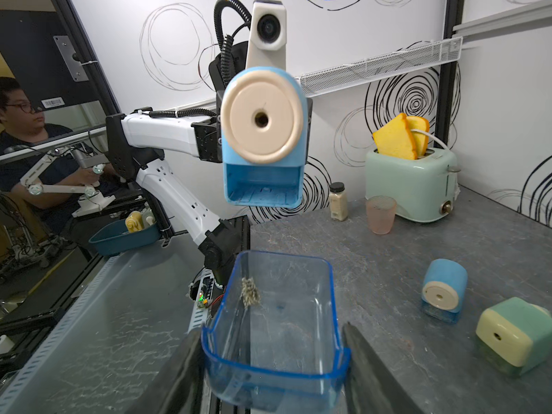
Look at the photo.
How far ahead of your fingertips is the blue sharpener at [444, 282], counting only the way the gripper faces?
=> The blue sharpener at [444, 282] lies ahead of the gripper tips, along the gripper axis, by 22.2 cm.
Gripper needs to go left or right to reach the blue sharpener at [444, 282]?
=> Measured against the claw, the blue sharpener at [444, 282] lies right.
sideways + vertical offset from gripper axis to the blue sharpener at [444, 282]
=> The sideways and vertical offset from the gripper's axis to the blue sharpener at [444, 282] is 27.4 cm to the right and 18.1 cm down.
